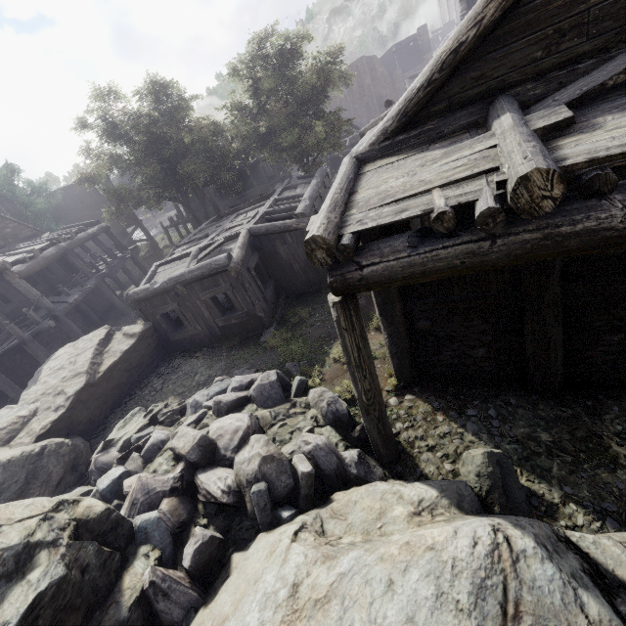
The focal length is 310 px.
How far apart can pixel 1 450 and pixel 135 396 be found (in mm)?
3512

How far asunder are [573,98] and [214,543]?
738cm

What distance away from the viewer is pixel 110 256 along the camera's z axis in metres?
21.8

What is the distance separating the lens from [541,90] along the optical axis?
393 centimetres

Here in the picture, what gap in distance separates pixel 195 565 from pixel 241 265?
810 centimetres

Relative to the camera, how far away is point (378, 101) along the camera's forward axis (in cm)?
5569

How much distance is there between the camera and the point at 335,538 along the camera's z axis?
13.8 ft

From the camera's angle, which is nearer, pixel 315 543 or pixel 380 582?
pixel 380 582

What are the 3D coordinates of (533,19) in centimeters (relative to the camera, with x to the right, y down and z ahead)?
(258, -343, 366)

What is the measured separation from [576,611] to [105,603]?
17.8 ft

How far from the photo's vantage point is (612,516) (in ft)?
13.8

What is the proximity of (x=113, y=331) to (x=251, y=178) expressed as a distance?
77.5 ft

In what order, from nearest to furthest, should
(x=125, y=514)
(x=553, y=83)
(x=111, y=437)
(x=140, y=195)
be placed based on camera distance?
1. (x=553, y=83)
2. (x=125, y=514)
3. (x=111, y=437)
4. (x=140, y=195)

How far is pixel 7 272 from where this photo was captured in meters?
13.4

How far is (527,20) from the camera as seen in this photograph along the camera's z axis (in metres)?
3.68

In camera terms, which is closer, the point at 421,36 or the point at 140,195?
the point at 140,195

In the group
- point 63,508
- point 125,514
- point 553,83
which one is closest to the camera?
point 553,83

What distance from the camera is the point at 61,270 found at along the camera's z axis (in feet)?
64.7

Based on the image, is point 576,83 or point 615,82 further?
point 576,83

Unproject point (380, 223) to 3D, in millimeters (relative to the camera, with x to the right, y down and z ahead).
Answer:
(783, -1030, 3604)

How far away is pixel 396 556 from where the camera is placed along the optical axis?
3.15 meters

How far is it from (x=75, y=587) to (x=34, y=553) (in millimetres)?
661

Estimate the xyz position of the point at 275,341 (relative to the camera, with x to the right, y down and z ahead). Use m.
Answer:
(-1.28, 0.98, 10.62)
